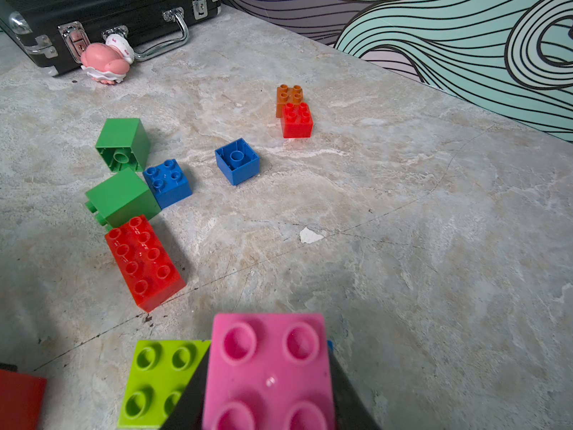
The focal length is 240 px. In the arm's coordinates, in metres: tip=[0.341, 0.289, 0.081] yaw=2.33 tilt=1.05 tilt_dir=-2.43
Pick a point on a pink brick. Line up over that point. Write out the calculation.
Pink brick: pixel (270, 372)
Where the gripper would land: (264, 350)
Offset right in the image ≈ -0.001 m
Offset up in the image ≈ -0.008 m
Image right, in the arm's axes = (cos(yaw), sin(yaw)) = (cos(2.33), sin(2.33)) = (-0.688, 0.725)
Image up, in the arm's axes = (-sin(yaw), cos(yaw)) = (-0.725, -0.688)
Move = offset right × image right + offset up × image up = -0.001 × (-0.688, 0.725) + (-0.008) × (-0.725, -0.688) = (0.006, 0.005) m
Target = tip + move = (0.341, 0.289) + (0.006, 0.005) = (0.347, 0.294) m
Distance to move = √(0.006² + 0.005²) = 0.008 m
Lined up before moving (within 0.02 m)? 0.008 < 0.02, so yes
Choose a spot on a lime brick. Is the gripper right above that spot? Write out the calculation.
Lime brick: pixel (158, 379)
Where the gripper would land: (264, 350)
Offset right in the image ≈ -0.046 m
Offset up in the image ≈ -0.009 m
Image right, in the arm's axes = (cos(yaw), sin(yaw)) = (cos(2.33), sin(2.33)) = (-0.688, 0.725)
Image up, in the arm's axes = (-sin(yaw), cos(yaw)) = (-0.725, -0.688)
Move = offset right × image right + offset up × image up = -0.046 × (-0.688, 0.725) + (-0.009) × (-0.725, -0.688) = (0.038, -0.027) m
Target = tip + move = (0.341, 0.289) + (0.038, -0.027) = (0.379, 0.262) m
Distance to move = √(0.038² + (-0.027)²) = 0.047 m
Lined up (within 0.02 m)? 0.047 ≥ 0.02, so no
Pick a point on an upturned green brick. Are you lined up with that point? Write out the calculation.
Upturned green brick: pixel (123, 143)
Where the gripper would land: (264, 350)
Offset right in the image ≈ -0.130 m
Offset up in the image ≈ 0.166 m
Image right, in the arm's axes = (cos(yaw), sin(yaw)) = (cos(2.33), sin(2.33)) = (-0.688, 0.725)
Image up, in the arm's axes = (-sin(yaw), cos(yaw)) = (-0.725, -0.688)
Move = offset right × image right + offset up × image up = -0.130 × (-0.688, 0.725) + 0.166 × (-0.725, -0.688) = (-0.031, -0.208) m
Target = tip + move = (0.341, 0.289) + (-0.031, -0.208) = (0.310, 0.081) m
Distance to move = √((-0.031)² + (-0.208)²) = 0.210 m
Lined up (within 0.02 m)? 0.210 ≥ 0.02, so no
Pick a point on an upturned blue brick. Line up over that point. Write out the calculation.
Upturned blue brick: pixel (237, 160)
Where the gripper would land: (264, 350)
Offset right in the image ≈ -0.021 m
Offset up in the image ≈ 0.159 m
Image right, in the arm's axes = (cos(yaw), sin(yaw)) = (cos(2.33), sin(2.33)) = (-0.688, 0.725)
Image up, in the arm's axes = (-sin(yaw), cos(yaw)) = (-0.725, -0.688)
Move = offset right × image right + offset up × image up = -0.021 × (-0.688, 0.725) + 0.159 × (-0.725, -0.688) = (-0.101, -0.125) m
Target = tip + move = (0.341, 0.289) + (-0.101, -0.125) = (0.240, 0.164) m
Distance to move = √((-0.101)² + (-0.125)²) = 0.161 m
Lined up before moving (within 0.02 m)? 0.161 ≥ 0.02, so no
